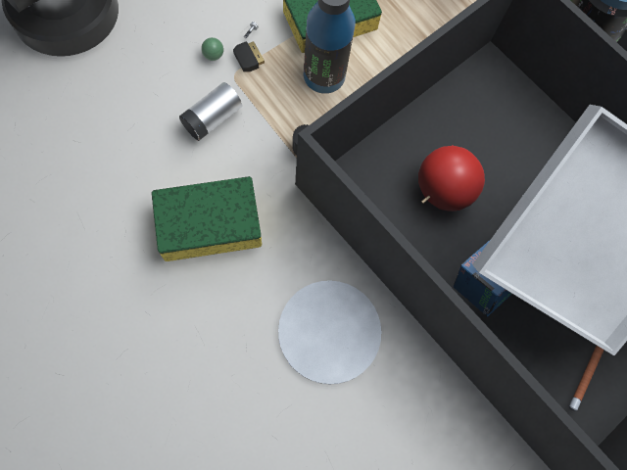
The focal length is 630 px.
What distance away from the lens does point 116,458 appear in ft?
1.903

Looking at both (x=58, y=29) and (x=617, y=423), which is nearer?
(x=617, y=423)

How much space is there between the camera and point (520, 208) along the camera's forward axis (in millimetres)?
503

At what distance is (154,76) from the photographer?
70.1 cm

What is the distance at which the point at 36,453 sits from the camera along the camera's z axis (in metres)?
0.578

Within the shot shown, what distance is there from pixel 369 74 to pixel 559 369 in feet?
1.234

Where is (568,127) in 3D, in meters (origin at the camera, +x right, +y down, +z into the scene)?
(0.287, -0.121, 0.705)

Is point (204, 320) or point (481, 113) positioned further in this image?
point (481, 113)

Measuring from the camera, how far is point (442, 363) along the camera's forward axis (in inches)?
24.47

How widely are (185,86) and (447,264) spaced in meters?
0.347

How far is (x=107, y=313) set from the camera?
0.620 metres

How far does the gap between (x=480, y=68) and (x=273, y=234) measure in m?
0.310

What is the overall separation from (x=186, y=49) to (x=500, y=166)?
1.232 ft

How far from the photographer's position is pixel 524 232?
51.7cm

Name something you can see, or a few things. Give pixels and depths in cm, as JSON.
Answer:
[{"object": "sponge", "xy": [206, 218], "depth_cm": 61.5}, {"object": "pen", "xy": [586, 378], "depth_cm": 61.3}, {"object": "ball", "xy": [212, 49], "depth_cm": 69.0}, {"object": "bottle", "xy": [328, 45], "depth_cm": 61.8}]

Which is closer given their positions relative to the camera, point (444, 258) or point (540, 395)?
point (540, 395)

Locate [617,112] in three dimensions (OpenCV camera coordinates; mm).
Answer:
(314, -127, 647)

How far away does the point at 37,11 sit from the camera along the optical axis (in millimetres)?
667
